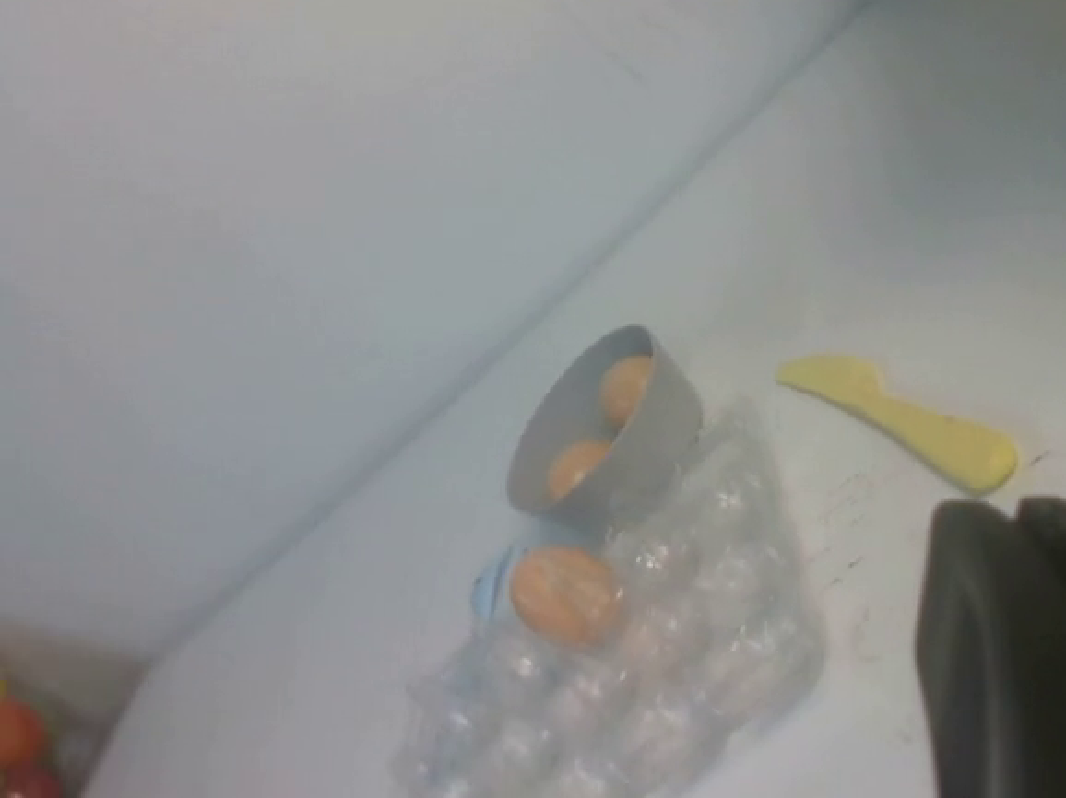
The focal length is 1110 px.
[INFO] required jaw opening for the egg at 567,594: 5.4 cm.
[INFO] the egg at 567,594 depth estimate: 53.0 cm.
